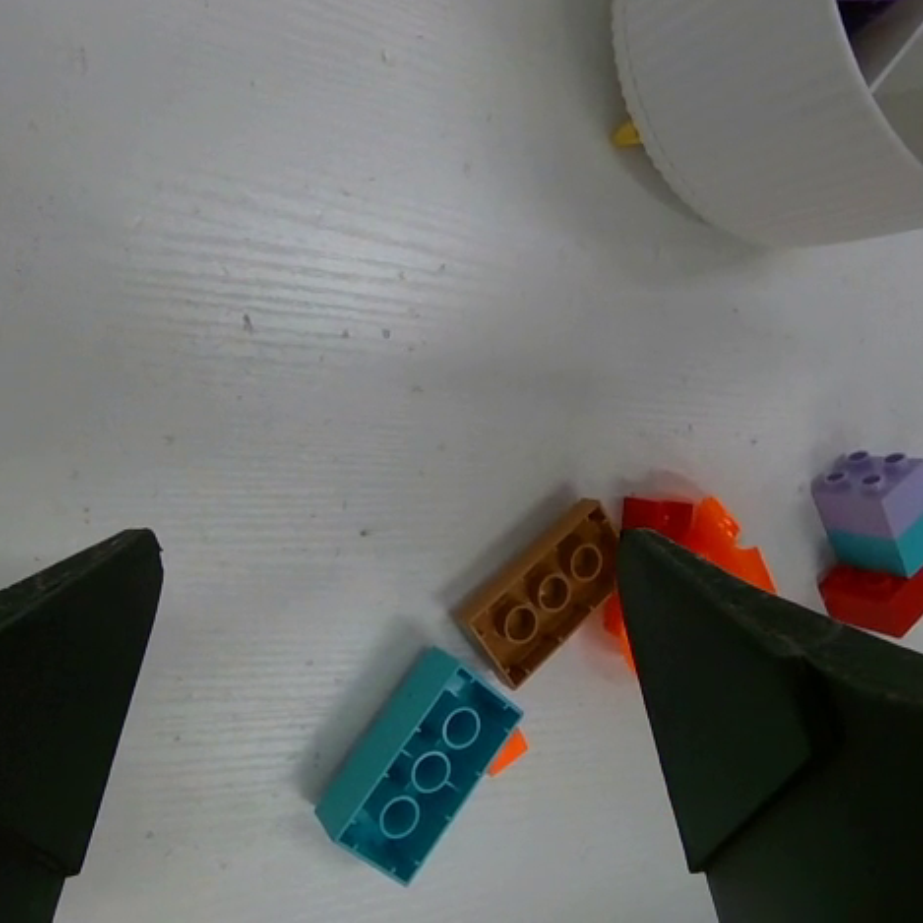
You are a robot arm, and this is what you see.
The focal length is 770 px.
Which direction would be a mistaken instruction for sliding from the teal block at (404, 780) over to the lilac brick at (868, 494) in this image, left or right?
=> left
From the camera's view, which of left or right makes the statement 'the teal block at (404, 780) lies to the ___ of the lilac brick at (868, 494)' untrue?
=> right
